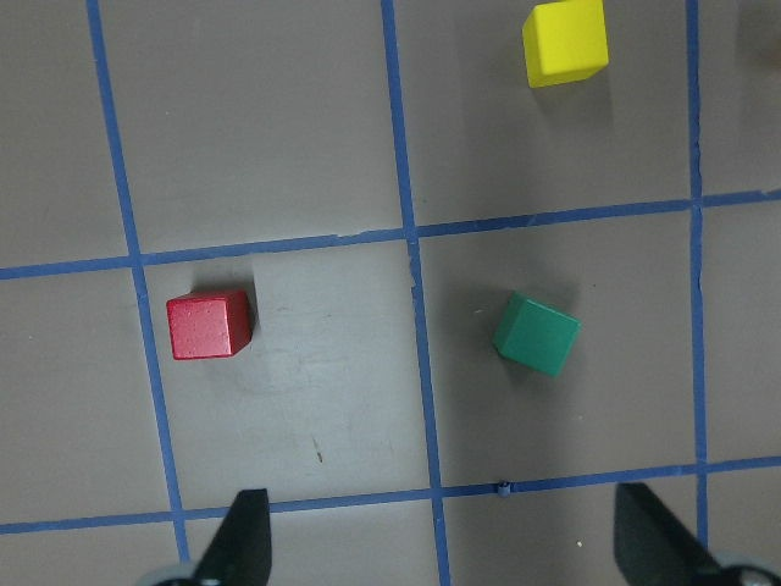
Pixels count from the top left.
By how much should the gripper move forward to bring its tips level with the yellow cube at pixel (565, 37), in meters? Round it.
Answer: 0.28 m
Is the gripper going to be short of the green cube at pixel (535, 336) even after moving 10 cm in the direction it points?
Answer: yes
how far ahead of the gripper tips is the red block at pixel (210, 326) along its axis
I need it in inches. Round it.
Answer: 11 in
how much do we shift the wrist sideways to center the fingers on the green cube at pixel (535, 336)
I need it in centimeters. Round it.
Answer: 10 cm right
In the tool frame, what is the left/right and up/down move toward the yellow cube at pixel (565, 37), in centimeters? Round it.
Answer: 11 cm right; 22 cm up
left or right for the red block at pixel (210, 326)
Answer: left
